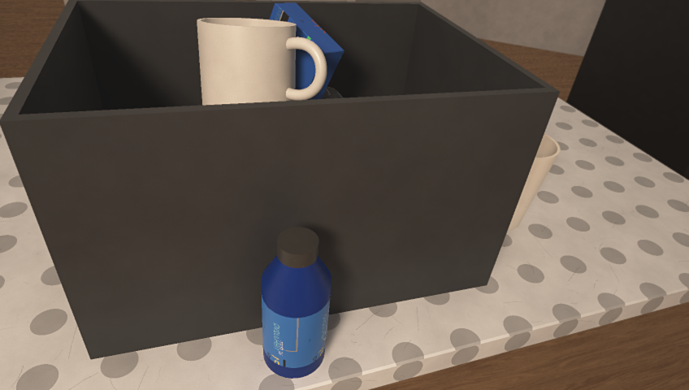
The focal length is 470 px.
**Along the viewing direction, how far away is point (x=667, y=196)?**
approximately 67.3 centimetres

**Give me the depth of the mug located at (x=253, y=61).**
approximately 39.1 centimetres

**Any idea how far the mug located at (x=253, y=61) is from point (x=678, y=218)?**
approximately 59.3 centimetres

**which of point (x=192, y=136) and point (x=7, y=94) does the camera see from farther away**
point (x=7, y=94)

**Need to know if point (x=678, y=218) is further from the camera than the bottle located at (x=295, y=305). Return a boolean.**
true

